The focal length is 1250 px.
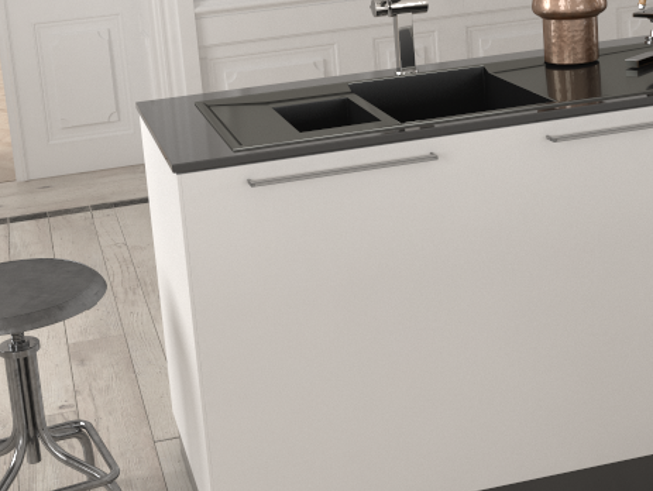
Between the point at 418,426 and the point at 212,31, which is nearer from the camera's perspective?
the point at 418,426

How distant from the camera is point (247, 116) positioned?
106 inches

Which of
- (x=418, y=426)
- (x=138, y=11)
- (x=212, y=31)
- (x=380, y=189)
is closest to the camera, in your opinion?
(x=380, y=189)

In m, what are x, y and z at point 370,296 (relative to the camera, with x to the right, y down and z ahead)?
(0.09, 0.10, 2.50)

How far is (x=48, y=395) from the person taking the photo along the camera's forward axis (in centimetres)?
354

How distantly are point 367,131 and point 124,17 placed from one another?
11.4 feet

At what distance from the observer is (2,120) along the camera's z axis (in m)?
7.09

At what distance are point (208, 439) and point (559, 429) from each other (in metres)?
0.75

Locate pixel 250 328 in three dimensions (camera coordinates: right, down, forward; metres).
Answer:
(-0.15, 0.16, 2.46)

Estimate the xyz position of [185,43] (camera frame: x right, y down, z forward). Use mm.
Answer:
(-591, -844, 5152)

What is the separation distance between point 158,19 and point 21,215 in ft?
3.30

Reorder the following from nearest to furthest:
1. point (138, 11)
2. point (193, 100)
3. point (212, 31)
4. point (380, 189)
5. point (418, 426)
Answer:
point (380, 189) → point (418, 426) → point (193, 100) → point (212, 31) → point (138, 11)

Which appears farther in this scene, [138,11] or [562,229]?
[138,11]

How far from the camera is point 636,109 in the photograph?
2537mm

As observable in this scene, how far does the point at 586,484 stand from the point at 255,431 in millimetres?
745

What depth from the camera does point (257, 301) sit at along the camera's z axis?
245cm

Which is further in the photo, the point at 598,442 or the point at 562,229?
the point at 598,442

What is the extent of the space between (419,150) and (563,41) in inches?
25.8

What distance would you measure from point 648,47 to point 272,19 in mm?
2469

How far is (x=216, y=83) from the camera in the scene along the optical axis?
5283 mm

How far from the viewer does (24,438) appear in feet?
9.02

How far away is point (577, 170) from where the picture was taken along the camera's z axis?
2541mm

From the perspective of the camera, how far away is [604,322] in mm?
2661
